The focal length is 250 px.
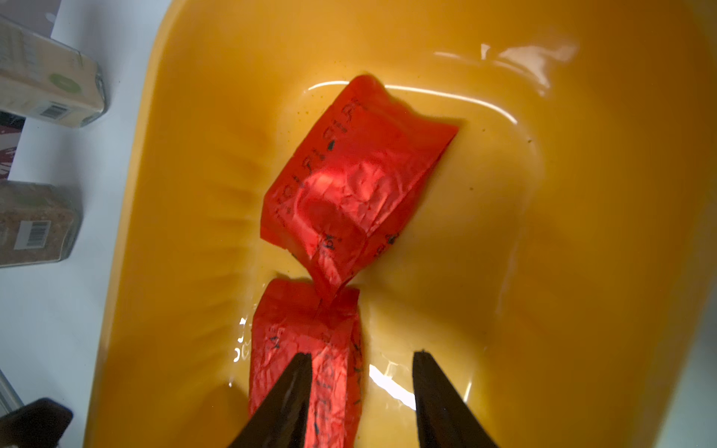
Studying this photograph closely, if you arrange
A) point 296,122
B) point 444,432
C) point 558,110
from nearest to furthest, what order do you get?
1. point 444,432
2. point 558,110
3. point 296,122

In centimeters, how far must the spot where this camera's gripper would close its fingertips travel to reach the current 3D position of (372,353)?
4.1

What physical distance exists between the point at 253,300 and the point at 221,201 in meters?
0.062

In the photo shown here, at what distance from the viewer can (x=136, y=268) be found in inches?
3.90

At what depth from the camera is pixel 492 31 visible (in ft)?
0.307

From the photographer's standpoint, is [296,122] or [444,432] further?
[296,122]

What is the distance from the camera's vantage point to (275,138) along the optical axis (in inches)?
5.60

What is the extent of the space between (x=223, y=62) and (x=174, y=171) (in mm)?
46

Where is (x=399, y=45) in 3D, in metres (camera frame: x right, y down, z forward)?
(0.018, -0.073, 0.112)

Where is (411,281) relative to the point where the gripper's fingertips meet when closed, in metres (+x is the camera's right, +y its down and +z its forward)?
(0.026, -0.022, 0.032)

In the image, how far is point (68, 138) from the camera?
0.208 m

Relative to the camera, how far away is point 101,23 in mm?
195

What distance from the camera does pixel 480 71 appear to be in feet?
0.358

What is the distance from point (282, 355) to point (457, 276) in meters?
0.094

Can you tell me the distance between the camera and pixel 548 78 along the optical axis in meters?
0.094

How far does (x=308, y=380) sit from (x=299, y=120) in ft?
0.389

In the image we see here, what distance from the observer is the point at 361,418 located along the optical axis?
136 millimetres

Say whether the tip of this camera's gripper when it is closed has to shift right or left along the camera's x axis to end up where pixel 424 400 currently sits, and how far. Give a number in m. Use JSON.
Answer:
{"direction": "right", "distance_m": 0.020}

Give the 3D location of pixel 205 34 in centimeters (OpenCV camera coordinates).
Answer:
(-5.7, -6.5, 9.3)

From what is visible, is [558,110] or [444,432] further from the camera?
[558,110]

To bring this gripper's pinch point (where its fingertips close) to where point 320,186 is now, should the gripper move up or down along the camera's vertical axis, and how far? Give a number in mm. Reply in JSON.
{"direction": "up", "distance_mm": 65}

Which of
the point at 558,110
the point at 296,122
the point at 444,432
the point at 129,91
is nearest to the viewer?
the point at 444,432

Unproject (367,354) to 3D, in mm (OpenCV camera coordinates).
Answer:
(4, 66, 134)

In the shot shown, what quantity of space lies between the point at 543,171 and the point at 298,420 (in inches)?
5.09

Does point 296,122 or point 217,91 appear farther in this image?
point 296,122

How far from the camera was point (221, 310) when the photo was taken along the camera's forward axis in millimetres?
144
